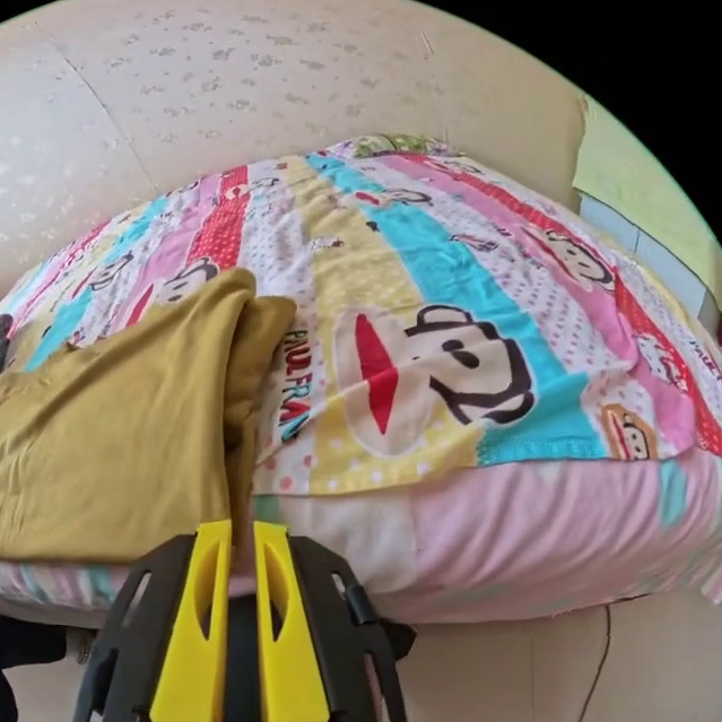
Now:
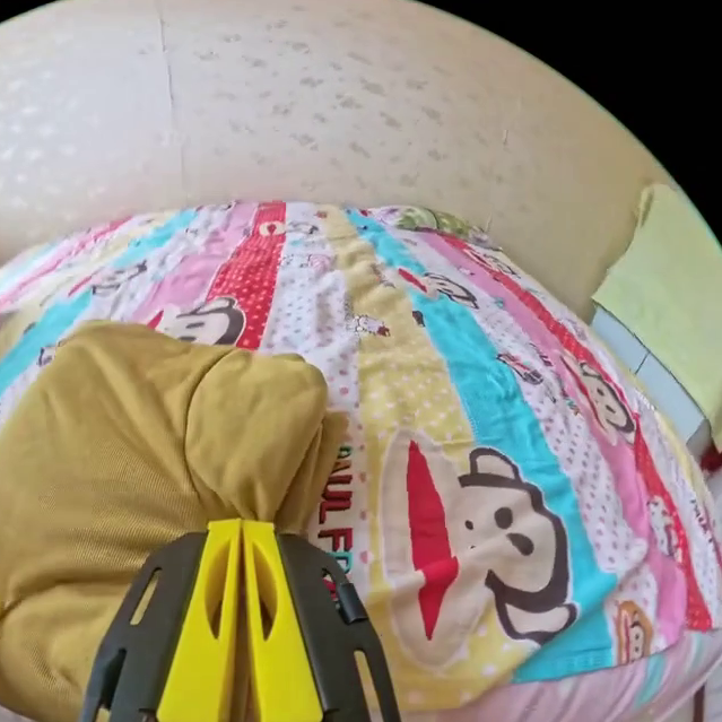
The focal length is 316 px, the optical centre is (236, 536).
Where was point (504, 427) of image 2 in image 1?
[457, 288]
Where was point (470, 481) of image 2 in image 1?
[417, 330]
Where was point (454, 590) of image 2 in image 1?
[401, 396]
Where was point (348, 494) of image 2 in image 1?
[308, 358]
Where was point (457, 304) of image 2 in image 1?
[411, 207]
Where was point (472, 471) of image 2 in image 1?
[420, 323]
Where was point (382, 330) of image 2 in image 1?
[336, 243]
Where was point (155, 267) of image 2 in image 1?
[140, 253]
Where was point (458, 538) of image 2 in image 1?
[406, 367]
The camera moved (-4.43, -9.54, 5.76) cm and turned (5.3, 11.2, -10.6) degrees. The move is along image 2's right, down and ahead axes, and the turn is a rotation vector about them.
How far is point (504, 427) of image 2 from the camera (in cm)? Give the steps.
In image 1: (457, 288)
Lens distortion: too large to triangulate
Depth ≈ 25.6 cm
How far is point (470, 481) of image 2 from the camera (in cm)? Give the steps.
In image 1: (417, 330)
Lens distortion: too large to triangulate
Depth ≈ 22.3 cm
